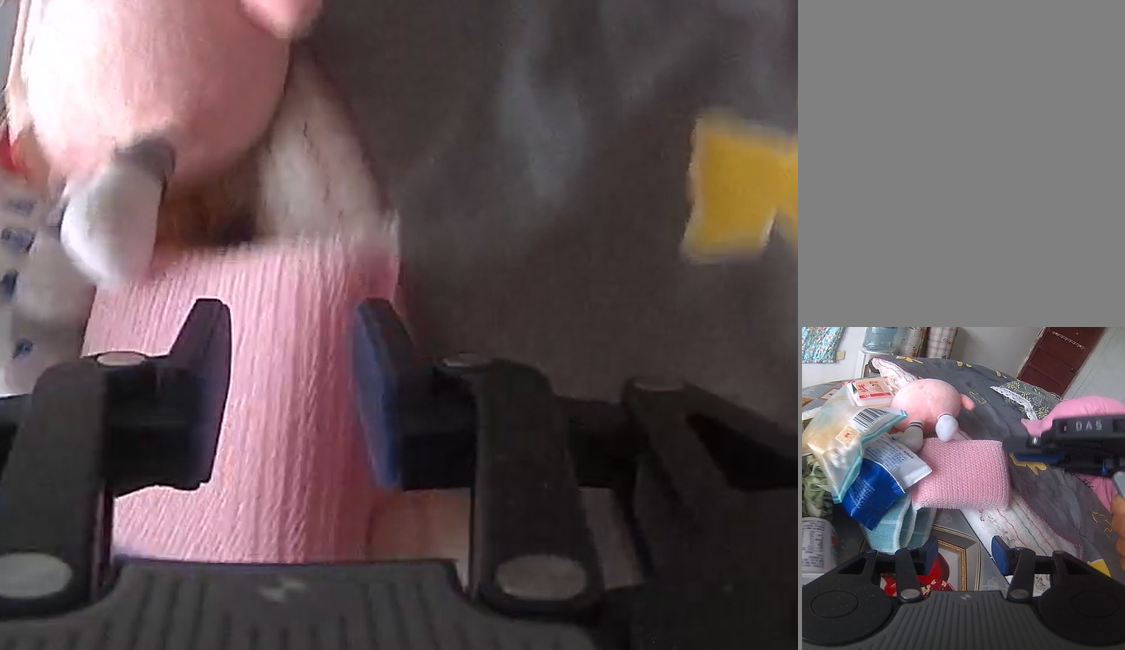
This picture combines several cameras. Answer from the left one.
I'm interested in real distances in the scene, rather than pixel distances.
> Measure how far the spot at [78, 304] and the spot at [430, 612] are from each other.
Approximately 22.0 cm.
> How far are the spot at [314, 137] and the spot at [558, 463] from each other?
It comes to 19.6 cm.
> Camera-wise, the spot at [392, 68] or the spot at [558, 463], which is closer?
The spot at [558, 463], by the look of it.
